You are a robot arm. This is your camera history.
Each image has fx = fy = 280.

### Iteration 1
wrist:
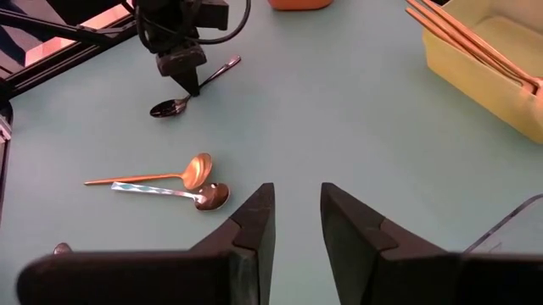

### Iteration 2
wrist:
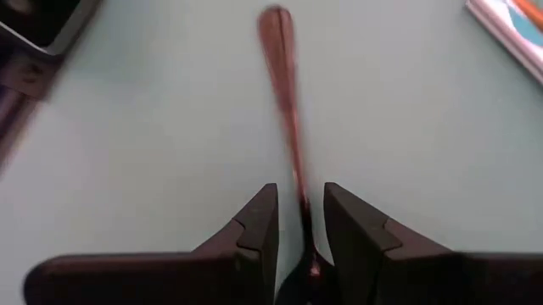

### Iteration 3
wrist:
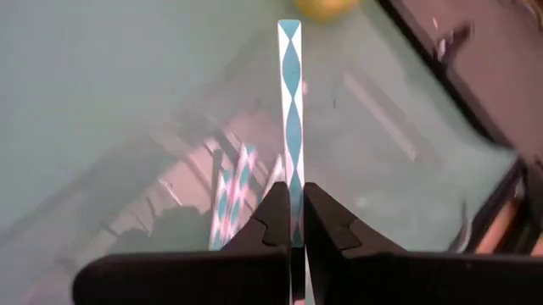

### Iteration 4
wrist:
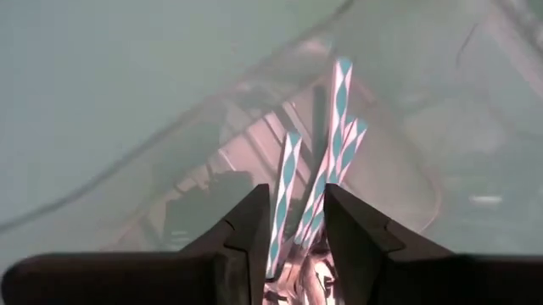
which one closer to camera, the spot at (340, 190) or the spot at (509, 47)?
spot at (340, 190)
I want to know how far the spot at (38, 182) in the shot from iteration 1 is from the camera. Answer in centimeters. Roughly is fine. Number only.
42
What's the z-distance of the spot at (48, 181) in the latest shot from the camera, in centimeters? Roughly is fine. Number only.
18
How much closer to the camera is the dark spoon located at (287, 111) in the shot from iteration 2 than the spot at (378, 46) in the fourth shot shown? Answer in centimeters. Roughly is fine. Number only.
10
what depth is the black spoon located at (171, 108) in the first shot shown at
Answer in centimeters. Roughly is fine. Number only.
42
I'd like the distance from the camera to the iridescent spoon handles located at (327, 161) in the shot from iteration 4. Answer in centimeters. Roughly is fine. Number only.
21
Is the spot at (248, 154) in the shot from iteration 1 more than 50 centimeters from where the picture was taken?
Nope
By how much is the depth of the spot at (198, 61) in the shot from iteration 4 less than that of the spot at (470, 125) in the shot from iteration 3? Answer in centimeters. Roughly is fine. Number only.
14
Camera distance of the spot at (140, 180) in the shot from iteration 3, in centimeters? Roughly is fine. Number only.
22
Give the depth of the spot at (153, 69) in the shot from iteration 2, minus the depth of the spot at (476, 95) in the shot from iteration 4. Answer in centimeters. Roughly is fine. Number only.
-10
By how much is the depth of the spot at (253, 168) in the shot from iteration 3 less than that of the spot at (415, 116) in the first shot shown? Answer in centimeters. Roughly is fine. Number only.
8
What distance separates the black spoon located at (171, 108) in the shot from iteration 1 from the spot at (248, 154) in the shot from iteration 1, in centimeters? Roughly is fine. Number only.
15
